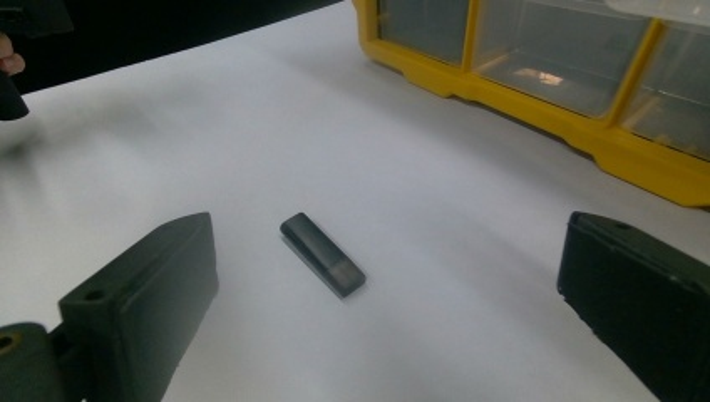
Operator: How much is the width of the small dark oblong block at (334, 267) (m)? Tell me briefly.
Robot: I'd say 0.019 meters.
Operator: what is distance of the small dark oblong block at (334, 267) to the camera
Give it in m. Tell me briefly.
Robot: 0.196 meters.
